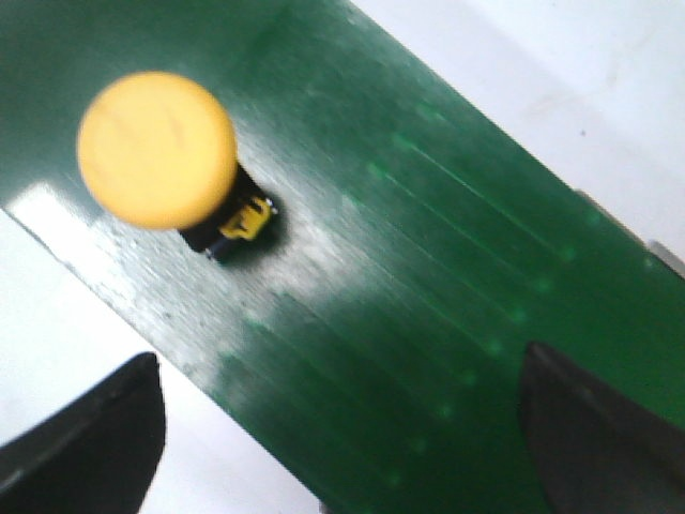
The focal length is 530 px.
depth reading for the spot at x=79, y=81: 20 centimetres
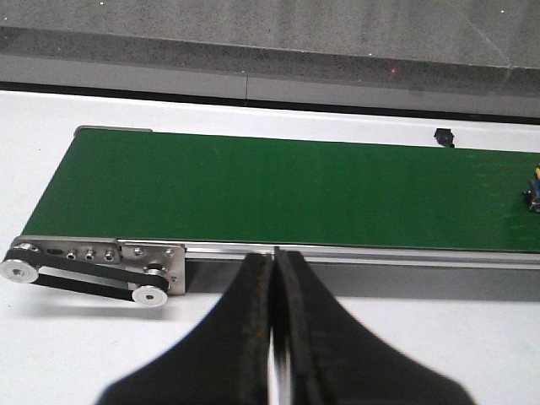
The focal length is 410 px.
depth reading for the spot at x=104, y=87: 62 centimetres
